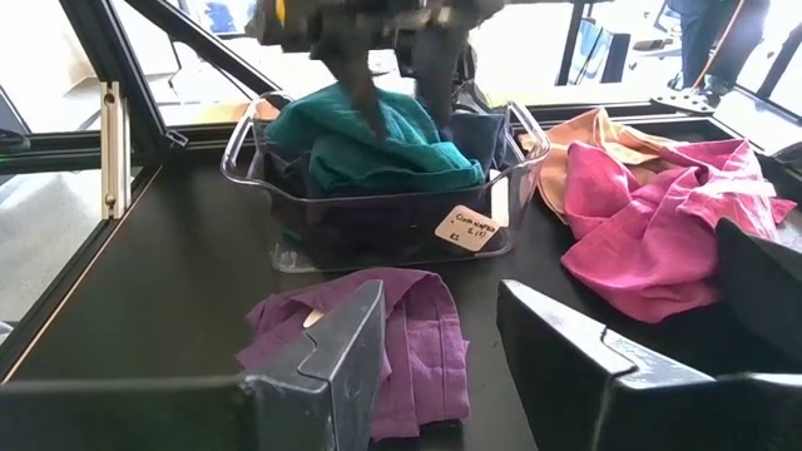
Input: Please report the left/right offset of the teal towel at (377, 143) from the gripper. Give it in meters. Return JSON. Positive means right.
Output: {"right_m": -0.033}
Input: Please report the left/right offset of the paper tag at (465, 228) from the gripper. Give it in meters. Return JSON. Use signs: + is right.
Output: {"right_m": 0.035}
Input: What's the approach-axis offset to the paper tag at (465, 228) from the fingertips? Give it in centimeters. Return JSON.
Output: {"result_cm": 21.4}
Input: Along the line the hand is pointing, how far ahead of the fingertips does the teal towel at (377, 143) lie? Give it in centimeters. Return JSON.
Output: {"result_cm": 20.4}
